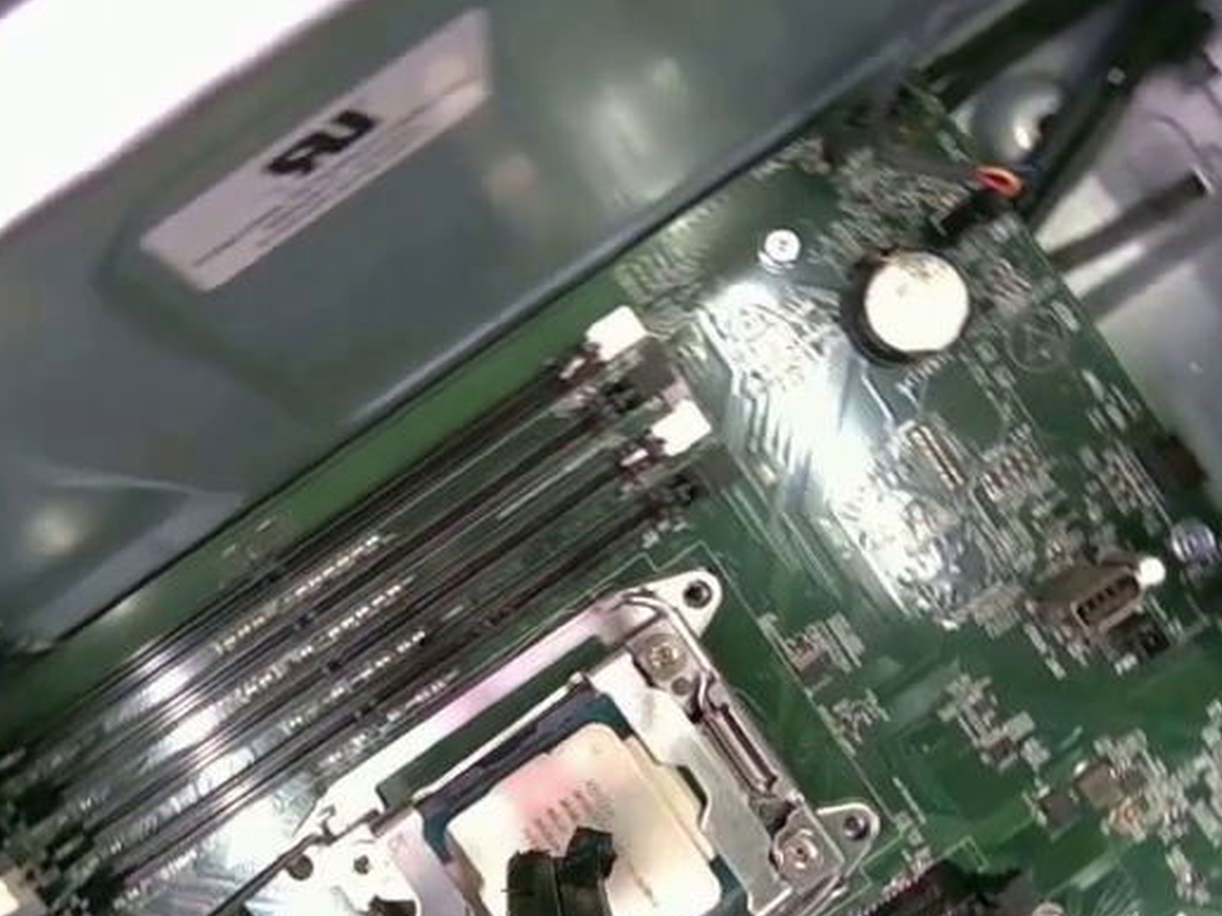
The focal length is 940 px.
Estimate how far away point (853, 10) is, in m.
0.137
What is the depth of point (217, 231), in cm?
7.4
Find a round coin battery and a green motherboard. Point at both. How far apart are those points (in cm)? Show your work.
Round coin battery: at (912, 302), depth ≈ 18.1 cm
Green motherboard: at (931, 537), depth ≈ 18.7 cm
Offset in the image plane ≈ 4.6 cm
Depth offset = 18.7 − 18.1 = 0.6 cm
Distance = √(offset in the image plane² + depth offset²) = √(4.6² + 0.6²) = 4.6 cm
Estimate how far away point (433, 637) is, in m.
0.185
